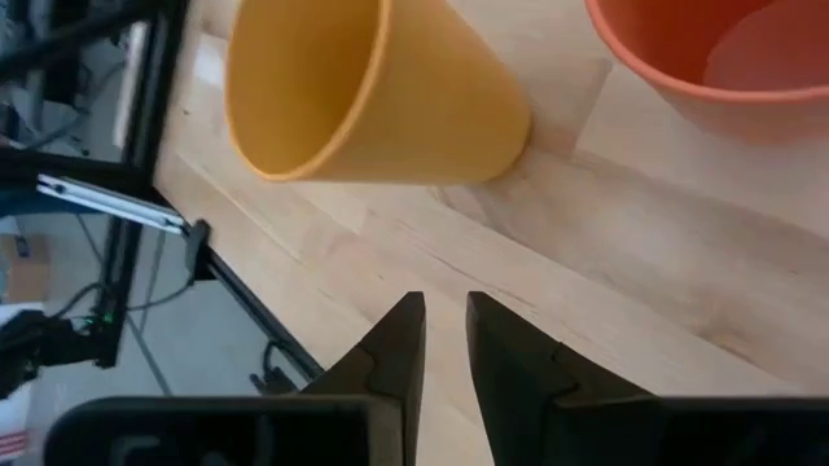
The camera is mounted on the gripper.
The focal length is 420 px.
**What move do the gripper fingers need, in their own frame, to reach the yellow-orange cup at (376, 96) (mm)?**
left: 19 mm / up: 51 mm / forward: 24 mm

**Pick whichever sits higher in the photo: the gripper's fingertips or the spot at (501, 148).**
the spot at (501, 148)

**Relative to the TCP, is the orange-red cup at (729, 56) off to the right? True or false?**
true

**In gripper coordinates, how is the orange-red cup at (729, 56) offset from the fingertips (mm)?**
right: 112 mm / up: 64 mm / forward: 76 mm

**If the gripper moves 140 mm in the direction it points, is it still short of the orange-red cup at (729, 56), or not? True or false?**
false

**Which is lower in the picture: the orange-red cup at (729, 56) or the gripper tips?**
the gripper tips

